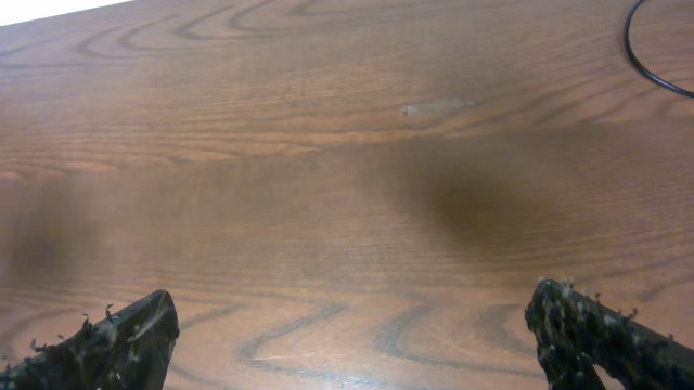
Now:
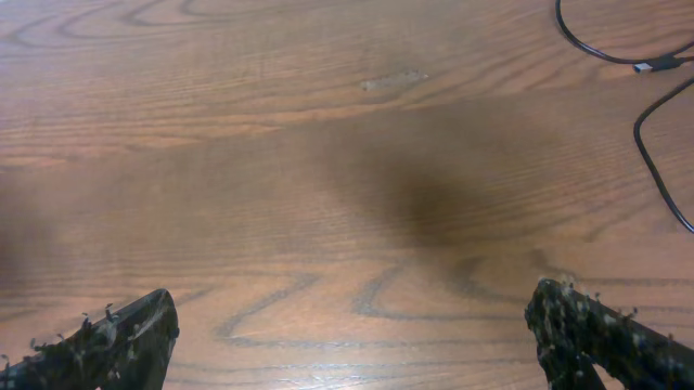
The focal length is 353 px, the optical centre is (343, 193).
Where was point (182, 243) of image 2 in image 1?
[214, 258]
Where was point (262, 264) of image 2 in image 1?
[289, 288]
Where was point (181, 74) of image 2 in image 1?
[226, 88]
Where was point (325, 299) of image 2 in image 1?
[348, 331]
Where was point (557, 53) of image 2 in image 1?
[623, 84]
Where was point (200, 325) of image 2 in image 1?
[224, 343]
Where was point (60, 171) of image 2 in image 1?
[110, 177]
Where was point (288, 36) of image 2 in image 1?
[332, 54]
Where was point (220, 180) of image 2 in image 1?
[254, 198]
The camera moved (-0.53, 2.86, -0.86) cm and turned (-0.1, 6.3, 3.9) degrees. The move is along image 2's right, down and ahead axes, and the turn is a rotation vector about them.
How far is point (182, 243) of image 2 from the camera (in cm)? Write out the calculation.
In image 1: (214, 258)
Lens distortion: small
Corrected for the turn = (214, 258) rotated by (0.1, -6.3, -3.9) degrees = (173, 271)
Disparity in y = 271 - 243 = 28 px
Pixels from centre = 271 - 193 = 78 px
Depth = (focal length * move down - pixels from centre * move ahead) / disparity = (353 * 2.86 - 78 * (-0.86)) / 28 = (1009.58 - (-67.08)) / 28 = 1076.66 / 28 = 38.5 cm
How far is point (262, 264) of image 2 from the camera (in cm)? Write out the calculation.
In image 1: (289, 288)
Lens distortion: small
Corrected for the turn = (289, 288) rotated by (0.1, -6.3, -3.9) degrees = (255, 294)
Disparity in y = 294 - 264 = 30 px
Pixels from centre = 294 - 193 = 101 px
Depth = (focal length * move down - pixels from centre * move ahead) / disparity = (353 * 2.86 - 101 * (-0.86)) / 30 = (1009.58 - (-86.86)) / 30 = 1096.44 / 30 = 36.5 cm
